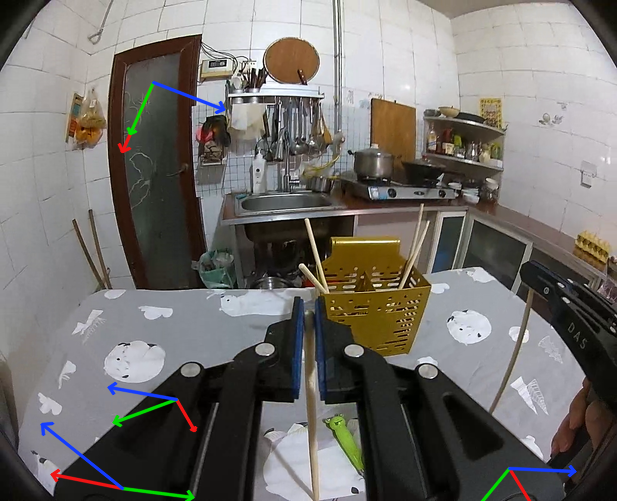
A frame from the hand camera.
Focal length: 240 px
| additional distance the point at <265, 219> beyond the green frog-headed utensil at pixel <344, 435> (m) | 0.77 |
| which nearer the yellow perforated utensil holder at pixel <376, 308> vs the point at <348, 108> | yellow perforated utensil holder at pixel <376, 308> |
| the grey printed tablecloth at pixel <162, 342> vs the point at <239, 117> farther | point at <239, 117> |
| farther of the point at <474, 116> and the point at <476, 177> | point at <476, 177> |
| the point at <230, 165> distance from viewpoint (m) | 1.38 |
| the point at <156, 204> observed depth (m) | 1.34 |
